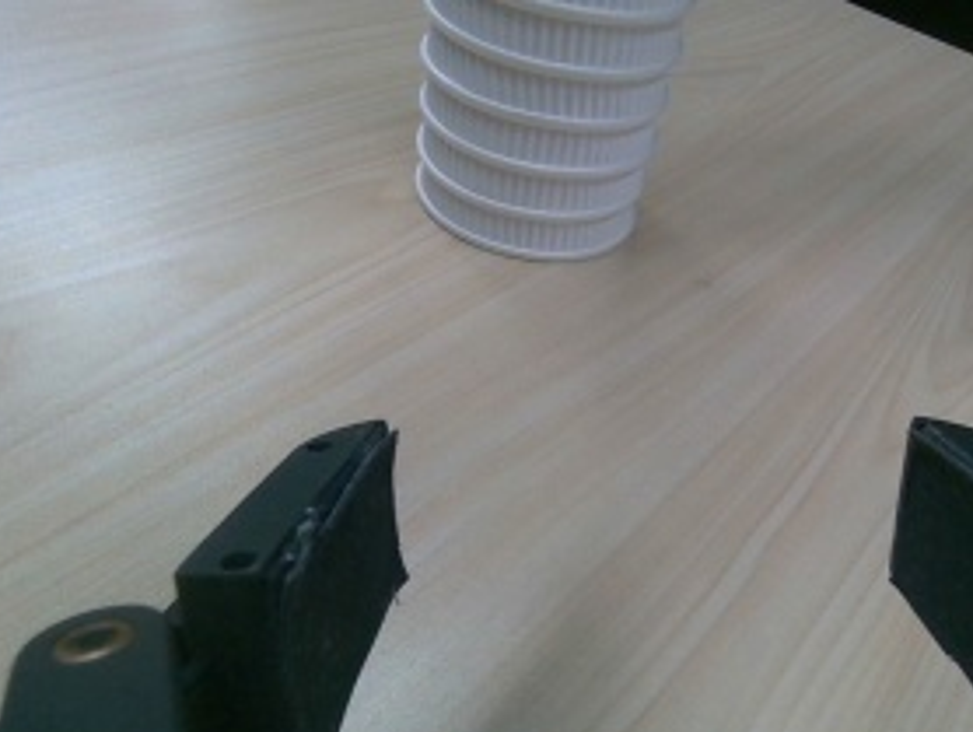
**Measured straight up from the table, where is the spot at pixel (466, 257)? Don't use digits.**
Zero centimetres

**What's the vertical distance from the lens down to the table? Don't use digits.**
Fourteen centimetres

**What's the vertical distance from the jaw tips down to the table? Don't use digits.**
Six centimetres

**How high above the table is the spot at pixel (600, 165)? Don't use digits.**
Three centimetres

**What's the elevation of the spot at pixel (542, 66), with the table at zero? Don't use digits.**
Six centimetres

